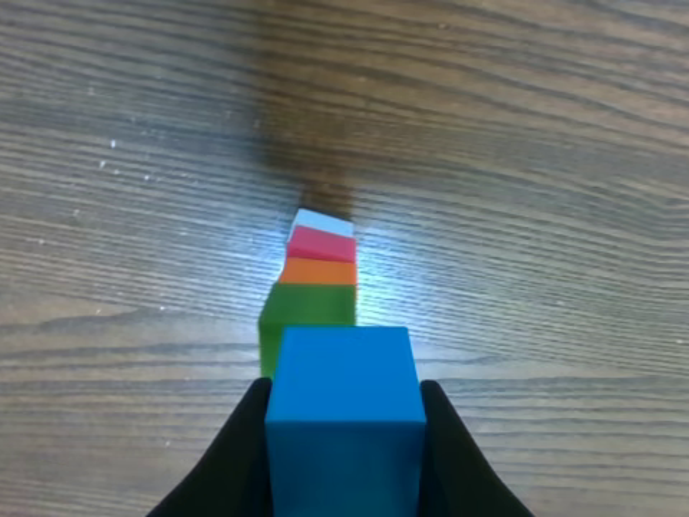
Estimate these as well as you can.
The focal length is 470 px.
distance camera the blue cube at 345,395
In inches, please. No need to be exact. 3
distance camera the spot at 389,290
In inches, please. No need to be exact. 9
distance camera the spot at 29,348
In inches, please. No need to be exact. 9
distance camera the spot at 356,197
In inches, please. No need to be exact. 9
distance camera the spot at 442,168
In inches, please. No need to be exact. 8
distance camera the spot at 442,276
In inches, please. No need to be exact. 9
